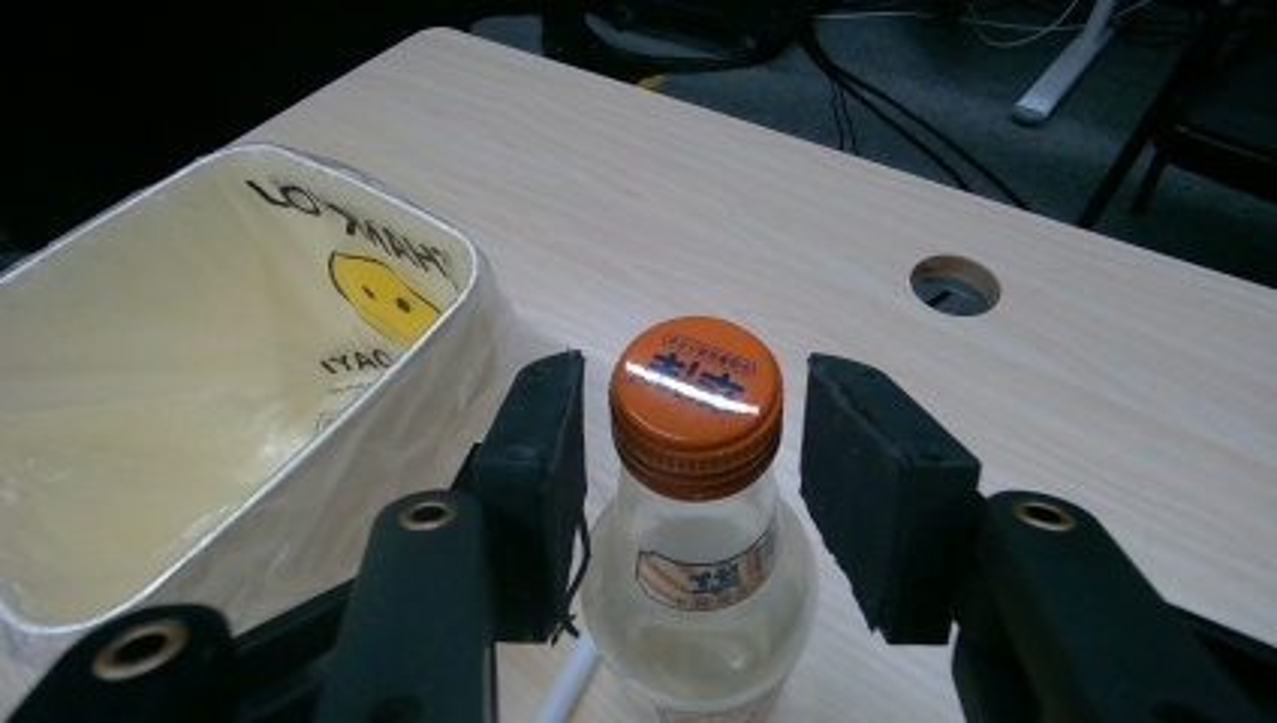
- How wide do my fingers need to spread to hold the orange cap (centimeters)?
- 2.3cm
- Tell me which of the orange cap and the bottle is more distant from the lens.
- The bottle
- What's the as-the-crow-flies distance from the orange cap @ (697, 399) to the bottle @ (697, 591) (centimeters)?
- 4.6cm
